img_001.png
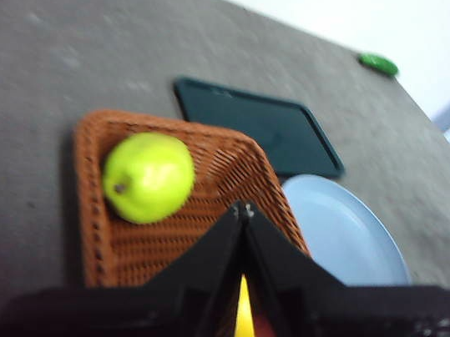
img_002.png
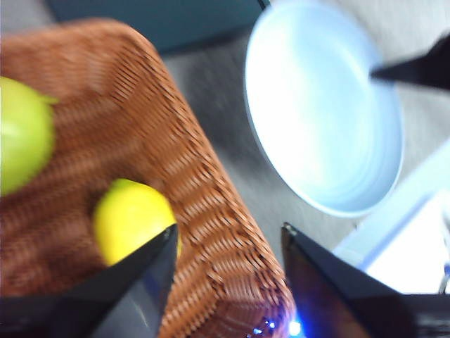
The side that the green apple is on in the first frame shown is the left.
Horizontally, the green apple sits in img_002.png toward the left.
